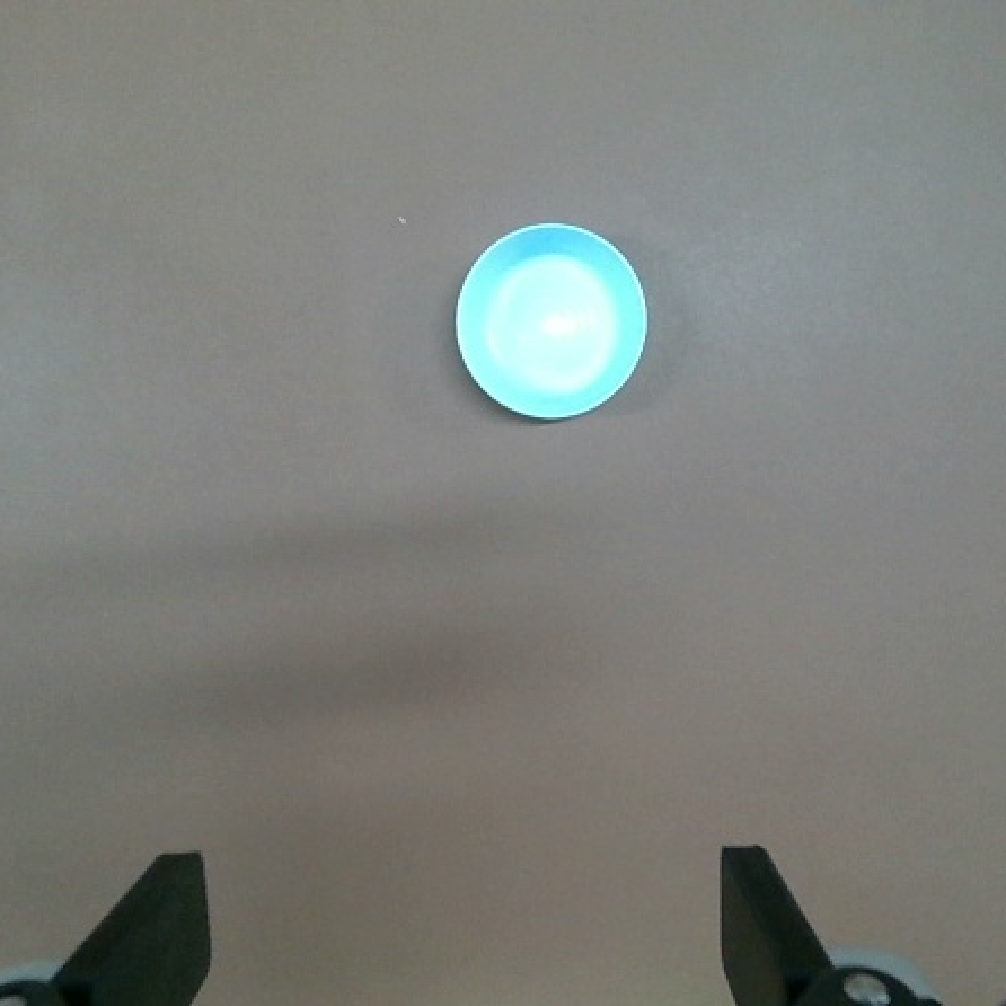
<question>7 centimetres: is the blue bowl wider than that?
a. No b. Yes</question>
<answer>b</answer>
